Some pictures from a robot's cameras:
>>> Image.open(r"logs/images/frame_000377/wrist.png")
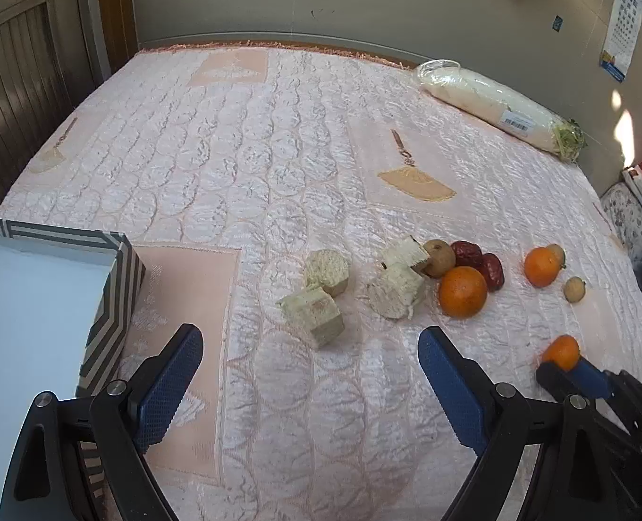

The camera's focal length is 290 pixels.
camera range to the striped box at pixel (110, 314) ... 4.6in
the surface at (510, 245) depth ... 8.8in
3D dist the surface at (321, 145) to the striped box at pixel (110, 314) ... 8.5in
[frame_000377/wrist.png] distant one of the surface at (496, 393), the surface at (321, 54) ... the surface at (321, 54)
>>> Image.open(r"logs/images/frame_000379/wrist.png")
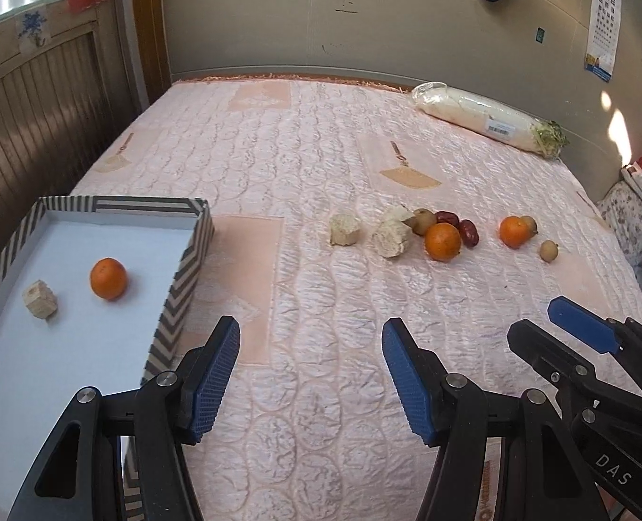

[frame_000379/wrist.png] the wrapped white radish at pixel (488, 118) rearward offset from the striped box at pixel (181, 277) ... 8.6in
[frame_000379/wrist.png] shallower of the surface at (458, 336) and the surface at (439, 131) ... the surface at (458, 336)
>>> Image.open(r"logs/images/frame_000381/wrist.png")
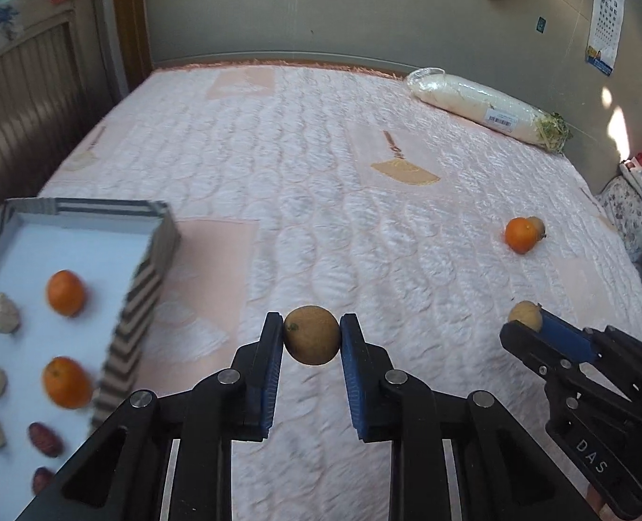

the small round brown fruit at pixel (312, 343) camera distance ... 4.2in
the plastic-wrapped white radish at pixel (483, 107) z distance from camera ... 14.3in
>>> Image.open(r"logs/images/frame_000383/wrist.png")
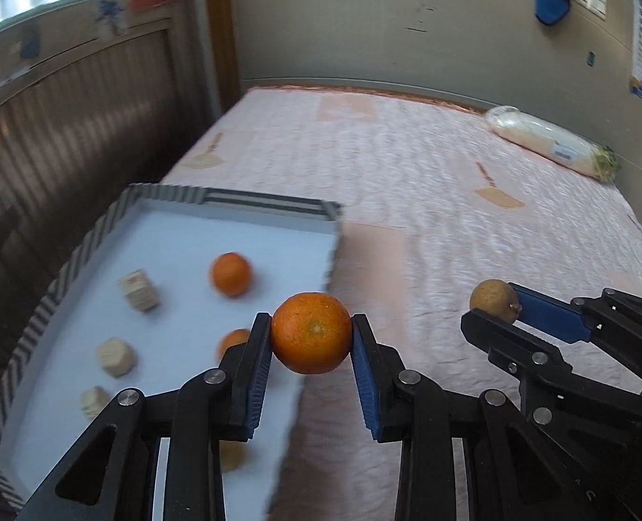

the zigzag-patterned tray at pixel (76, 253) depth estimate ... 7.6in
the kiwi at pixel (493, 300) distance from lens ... 4.8in
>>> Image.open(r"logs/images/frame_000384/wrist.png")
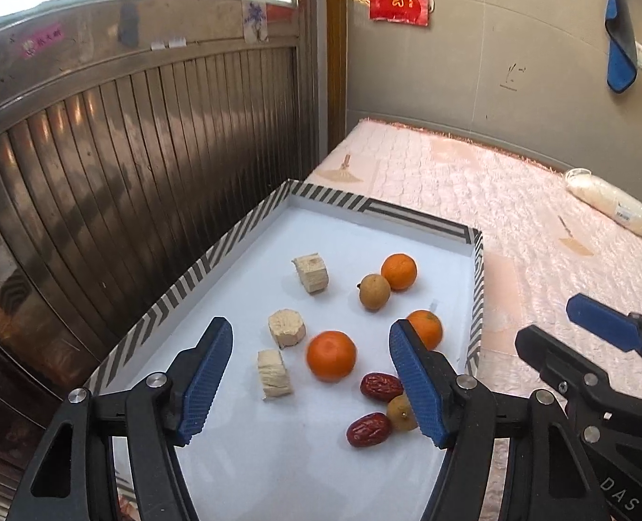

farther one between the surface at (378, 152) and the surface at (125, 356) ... the surface at (378, 152)
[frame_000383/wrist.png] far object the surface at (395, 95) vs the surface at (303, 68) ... the surface at (303, 68)
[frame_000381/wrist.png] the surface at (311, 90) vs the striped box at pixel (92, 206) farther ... the surface at (311, 90)
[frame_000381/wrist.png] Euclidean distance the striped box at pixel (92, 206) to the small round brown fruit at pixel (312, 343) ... 8.0in
